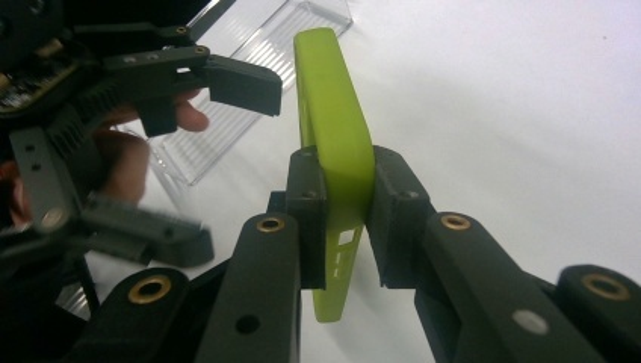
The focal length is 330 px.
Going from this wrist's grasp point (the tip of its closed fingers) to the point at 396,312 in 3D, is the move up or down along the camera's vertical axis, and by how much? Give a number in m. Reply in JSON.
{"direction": "down", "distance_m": 0.080}

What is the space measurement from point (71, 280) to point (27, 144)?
28.2 cm

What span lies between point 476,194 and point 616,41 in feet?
0.499

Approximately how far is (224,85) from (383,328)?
0.589 feet

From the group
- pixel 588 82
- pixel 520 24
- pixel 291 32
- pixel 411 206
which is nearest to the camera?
pixel 411 206

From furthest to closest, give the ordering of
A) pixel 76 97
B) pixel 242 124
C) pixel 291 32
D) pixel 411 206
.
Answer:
pixel 291 32, pixel 242 124, pixel 76 97, pixel 411 206

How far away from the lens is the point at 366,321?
221mm

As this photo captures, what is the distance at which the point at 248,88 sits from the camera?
6.95 inches

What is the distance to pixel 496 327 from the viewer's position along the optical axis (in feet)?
0.140

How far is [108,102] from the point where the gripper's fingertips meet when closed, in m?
0.122

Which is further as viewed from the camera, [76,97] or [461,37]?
[461,37]

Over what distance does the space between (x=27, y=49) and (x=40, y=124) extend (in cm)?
3.1

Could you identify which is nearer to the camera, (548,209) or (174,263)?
(174,263)

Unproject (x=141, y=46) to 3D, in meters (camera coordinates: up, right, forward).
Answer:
(0.072, -0.096, 0.175)

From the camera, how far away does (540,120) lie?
234 mm

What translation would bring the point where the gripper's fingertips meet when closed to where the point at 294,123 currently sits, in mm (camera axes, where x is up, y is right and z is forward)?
(63, -34, 211)

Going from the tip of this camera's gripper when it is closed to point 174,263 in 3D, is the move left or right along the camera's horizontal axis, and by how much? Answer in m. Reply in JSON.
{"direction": "left", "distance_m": 0.056}

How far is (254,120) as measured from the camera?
0.344m

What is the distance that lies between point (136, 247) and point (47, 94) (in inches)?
3.02

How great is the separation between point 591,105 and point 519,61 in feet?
0.207

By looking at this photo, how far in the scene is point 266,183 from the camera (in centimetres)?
30.5

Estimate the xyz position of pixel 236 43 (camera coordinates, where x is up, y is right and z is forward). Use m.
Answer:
(0.178, -0.107, 0.421)

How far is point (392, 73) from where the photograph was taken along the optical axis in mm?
306

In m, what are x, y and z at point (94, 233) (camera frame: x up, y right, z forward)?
(-0.017, -0.074, 0.107)

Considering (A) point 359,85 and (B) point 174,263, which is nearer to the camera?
(B) point 174,263

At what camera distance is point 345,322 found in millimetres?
225

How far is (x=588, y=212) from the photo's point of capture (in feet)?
0.652
